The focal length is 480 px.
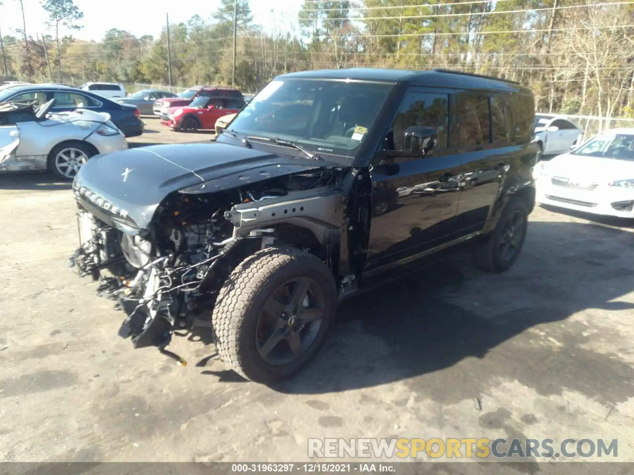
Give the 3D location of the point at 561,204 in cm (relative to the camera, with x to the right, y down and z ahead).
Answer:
(430, -58, 846)

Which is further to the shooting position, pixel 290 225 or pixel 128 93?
pixel 128 93

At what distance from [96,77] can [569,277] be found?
71.6m

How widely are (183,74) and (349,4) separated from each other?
24.0m

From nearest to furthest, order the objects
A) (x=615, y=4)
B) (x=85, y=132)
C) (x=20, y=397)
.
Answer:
1. (x=20, y=397)
2. (x=85, y=132)
3. (x=615, y=4)

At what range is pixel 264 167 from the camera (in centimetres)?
326

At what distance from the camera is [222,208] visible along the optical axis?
122 inches

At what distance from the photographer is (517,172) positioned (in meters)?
5.32

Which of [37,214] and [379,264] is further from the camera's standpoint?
[37,214]

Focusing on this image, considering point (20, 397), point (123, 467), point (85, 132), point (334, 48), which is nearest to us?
point (123, 467)

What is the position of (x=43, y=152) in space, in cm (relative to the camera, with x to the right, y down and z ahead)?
(-477, -148, 841)

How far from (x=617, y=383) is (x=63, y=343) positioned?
4162mm

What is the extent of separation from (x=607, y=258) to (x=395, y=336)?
4054mm

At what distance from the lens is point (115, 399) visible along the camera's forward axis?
306cm

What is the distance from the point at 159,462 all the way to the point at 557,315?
378 cm

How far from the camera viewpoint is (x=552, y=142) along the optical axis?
1505 cm

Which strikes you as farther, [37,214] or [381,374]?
[37,214]

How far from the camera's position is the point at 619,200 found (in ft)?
25.3

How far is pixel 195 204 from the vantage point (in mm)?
3057

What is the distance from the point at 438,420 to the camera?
3.05 meters

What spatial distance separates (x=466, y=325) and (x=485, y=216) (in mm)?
1308

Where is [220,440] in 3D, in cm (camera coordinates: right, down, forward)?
(-55, 116, 276)

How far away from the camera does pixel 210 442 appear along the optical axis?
2.75m
